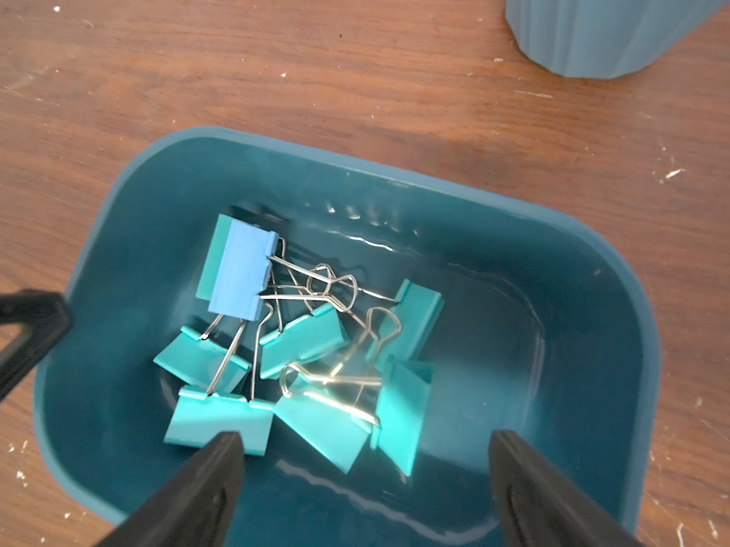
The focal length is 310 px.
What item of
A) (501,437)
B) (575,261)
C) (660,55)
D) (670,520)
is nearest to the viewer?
(501,437)

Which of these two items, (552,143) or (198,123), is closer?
(552,143)

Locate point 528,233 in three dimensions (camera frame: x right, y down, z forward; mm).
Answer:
(70, -16, 139)

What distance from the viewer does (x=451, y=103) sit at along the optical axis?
216 mm

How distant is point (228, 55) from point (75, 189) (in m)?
0.160

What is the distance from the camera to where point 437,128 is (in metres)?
0.213

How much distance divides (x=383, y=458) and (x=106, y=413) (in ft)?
0.504

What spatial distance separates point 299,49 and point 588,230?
0.232m

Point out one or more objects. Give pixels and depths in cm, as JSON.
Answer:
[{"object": "storage box", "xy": [114, 283], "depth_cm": 16.0}]

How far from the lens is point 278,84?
0.767 ft

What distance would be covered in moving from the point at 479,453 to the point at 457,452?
0.038 feet

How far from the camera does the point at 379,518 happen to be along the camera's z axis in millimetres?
166

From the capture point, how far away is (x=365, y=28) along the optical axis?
0.236 m

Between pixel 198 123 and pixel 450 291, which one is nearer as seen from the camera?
pixel 450 291

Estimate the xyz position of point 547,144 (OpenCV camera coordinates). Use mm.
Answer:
(115, -77, 204)

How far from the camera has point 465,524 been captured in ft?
0.535

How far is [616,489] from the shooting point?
4.47 inches

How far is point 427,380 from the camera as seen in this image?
165 mm
